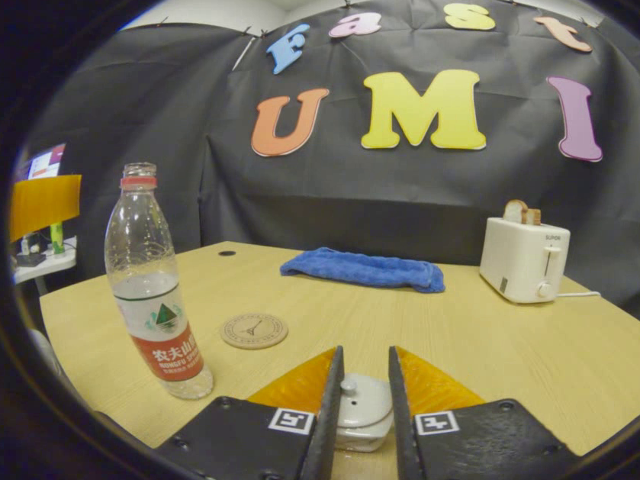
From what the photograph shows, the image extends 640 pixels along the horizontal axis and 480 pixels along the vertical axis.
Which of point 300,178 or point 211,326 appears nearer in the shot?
point 211,326

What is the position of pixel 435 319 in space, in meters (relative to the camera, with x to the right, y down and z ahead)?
(0.168, 0.138, 0.317)

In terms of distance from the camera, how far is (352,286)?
47.4 cm

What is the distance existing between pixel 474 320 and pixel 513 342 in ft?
0.278

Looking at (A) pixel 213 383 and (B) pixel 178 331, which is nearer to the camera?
(B) pixel 178 331

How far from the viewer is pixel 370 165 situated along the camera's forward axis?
0.644 meters

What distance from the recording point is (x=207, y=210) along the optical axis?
3.187 feet

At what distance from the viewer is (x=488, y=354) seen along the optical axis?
8.13 inches

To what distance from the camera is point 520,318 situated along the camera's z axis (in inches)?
10.58

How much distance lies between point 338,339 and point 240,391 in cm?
14.7

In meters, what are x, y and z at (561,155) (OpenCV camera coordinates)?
(0.579, -0.253, 0.335)

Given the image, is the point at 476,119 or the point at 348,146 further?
the point at 348,146

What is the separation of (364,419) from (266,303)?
0.331 meters

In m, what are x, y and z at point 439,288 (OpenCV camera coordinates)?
(0.231, 0.111, 0.424)

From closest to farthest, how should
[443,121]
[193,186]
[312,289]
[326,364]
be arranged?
1. [326,364]
2. [312,289]
3. [443,121]
4. [193,186]

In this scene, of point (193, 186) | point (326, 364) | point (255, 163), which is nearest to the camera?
point (326, 364)

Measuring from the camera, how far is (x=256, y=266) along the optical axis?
606mm

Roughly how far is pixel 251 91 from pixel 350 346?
1.147 metres

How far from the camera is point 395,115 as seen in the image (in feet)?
1.930

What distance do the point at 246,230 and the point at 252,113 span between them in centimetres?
55.0

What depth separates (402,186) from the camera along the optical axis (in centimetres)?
60.3

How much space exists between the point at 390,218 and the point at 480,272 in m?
0.289

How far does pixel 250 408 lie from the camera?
7.0 centimetres
